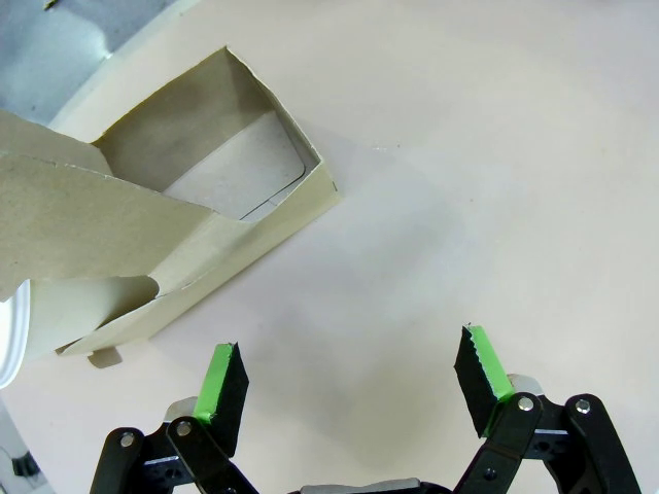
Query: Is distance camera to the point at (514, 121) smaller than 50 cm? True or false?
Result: True.
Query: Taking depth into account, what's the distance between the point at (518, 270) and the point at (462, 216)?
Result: 5.1 cm.
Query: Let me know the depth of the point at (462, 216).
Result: 22.9 cm.
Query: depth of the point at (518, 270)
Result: 22.2 cm.
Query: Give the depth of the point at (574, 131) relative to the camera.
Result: 22.0 cm.
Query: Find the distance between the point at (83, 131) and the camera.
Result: 27.8 cm.
